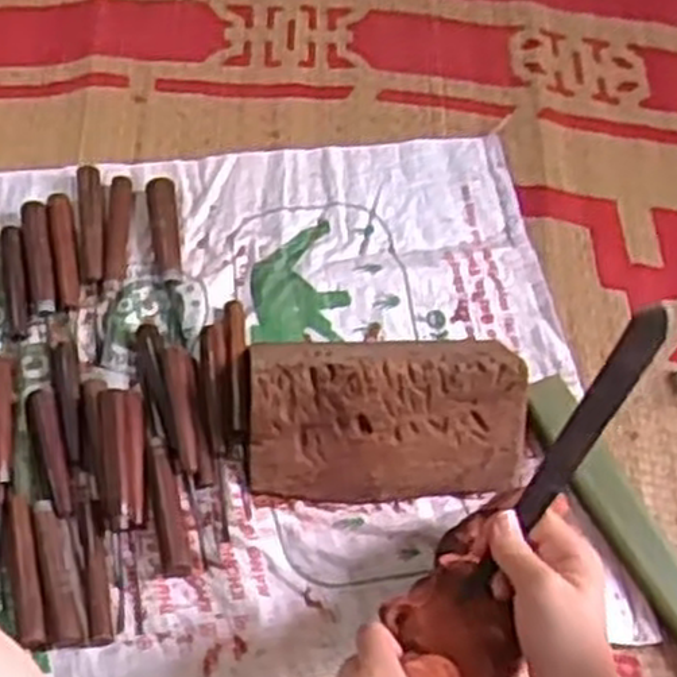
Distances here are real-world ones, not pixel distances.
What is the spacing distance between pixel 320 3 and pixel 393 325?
14.83 inches

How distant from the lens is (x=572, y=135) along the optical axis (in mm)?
973

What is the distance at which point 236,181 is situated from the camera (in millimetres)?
920

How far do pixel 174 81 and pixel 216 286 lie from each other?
0.241 metres

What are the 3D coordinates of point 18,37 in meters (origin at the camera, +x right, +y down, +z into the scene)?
(-0.312, -0.294, 0.989)

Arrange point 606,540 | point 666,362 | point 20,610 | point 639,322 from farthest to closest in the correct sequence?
point 666,362 → point 606,540 → point 20,610 → point 639,322

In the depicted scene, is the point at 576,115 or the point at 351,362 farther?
the point at 576,115

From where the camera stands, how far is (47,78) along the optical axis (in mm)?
961

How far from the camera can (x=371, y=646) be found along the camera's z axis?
520 millimetres

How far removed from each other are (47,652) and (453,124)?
1.930 feet

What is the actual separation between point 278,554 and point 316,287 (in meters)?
0.231

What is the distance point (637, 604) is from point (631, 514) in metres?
0.066

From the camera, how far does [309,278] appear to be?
86.2 centimetres

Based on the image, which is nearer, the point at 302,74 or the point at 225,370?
the point at 225,370

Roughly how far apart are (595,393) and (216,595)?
1.045 ft

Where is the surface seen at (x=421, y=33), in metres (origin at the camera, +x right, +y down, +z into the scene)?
(0.080, -0.299, 1.026)

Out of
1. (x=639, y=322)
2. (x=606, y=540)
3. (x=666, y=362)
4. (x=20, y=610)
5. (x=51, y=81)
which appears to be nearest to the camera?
(x=639, y=322)

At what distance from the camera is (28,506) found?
73.9 centimetres

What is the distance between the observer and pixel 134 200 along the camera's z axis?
0.890m

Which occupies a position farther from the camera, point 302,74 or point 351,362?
point 302,74

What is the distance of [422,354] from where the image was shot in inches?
31.40

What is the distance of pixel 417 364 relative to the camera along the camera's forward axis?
0.763 m

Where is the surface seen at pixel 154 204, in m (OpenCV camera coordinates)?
(-0.159, -0.116, 0.877)
